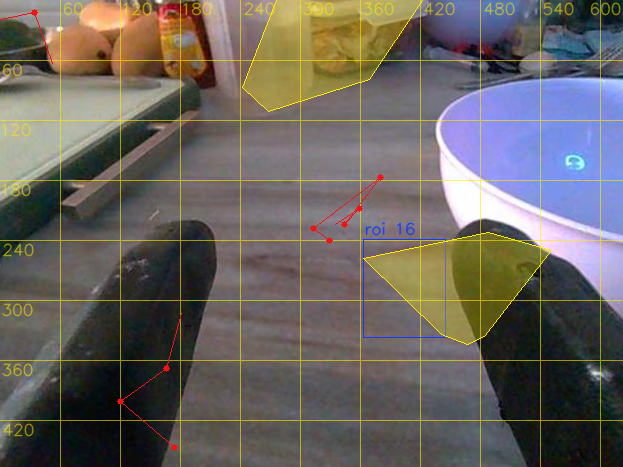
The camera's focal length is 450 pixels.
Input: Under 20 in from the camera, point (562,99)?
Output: yes
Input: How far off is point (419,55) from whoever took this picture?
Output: ~18.8 in
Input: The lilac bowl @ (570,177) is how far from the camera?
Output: ~8.1 in
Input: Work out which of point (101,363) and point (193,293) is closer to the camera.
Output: point (101,363)
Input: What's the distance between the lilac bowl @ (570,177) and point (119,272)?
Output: ~8.1 in
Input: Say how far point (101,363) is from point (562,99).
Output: ~8.8 in
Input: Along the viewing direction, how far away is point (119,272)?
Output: ~2.8 in
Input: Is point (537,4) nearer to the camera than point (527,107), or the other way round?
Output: point (527,107)
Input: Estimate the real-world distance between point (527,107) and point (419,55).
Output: ~11.8 in
